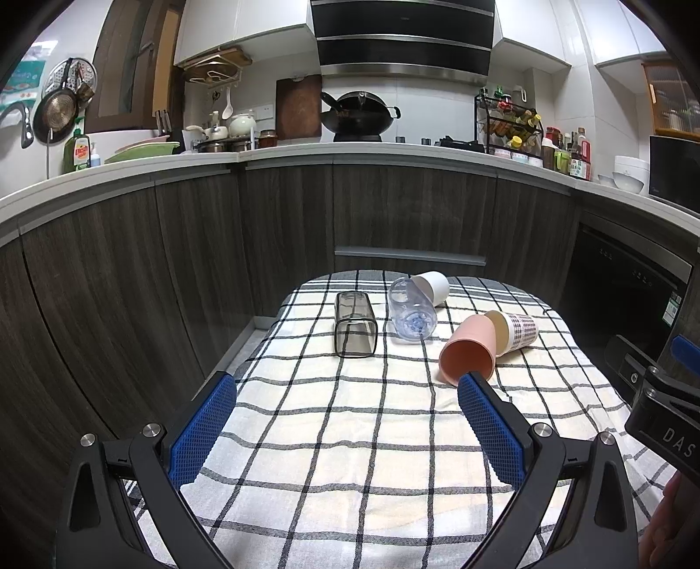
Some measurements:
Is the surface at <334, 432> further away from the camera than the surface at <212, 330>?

No

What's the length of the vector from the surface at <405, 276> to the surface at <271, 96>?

Just about 1364 millimetres.

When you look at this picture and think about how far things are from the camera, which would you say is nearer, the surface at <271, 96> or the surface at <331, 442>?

The nearer one is the surface at <331, 442>.

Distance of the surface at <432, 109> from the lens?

1138 millimetres from the camera.

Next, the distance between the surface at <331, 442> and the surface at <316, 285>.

394 millimetres or so.

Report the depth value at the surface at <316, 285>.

598 millimetres.

